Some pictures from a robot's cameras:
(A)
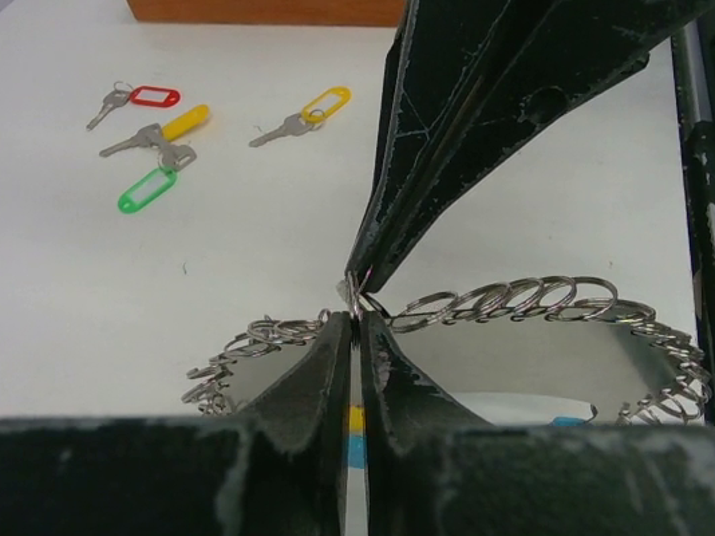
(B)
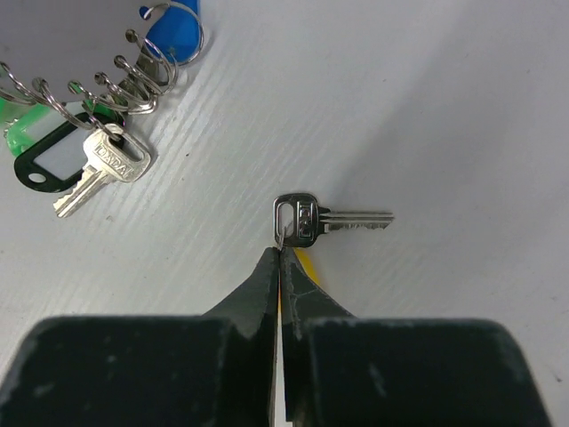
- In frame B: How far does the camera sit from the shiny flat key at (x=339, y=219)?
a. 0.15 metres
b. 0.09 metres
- a. 0.15 metres
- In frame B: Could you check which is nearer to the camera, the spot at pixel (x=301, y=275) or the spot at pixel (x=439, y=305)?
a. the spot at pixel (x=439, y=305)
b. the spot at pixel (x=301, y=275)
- b. the spot at pixel (x=301, y=275)
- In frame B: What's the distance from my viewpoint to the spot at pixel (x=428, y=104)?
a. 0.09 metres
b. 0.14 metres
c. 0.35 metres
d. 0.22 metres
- b. 0.14 metres
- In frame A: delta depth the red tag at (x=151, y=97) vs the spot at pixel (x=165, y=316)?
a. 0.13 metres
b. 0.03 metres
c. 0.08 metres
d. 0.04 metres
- a. 0.13 metres
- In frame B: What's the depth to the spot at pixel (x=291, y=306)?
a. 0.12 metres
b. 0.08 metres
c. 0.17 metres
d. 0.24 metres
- b. 0.08 metres
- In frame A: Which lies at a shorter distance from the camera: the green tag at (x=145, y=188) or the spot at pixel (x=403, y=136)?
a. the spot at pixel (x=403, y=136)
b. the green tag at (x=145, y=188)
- a. the spot at pixel (x=403, y=136)
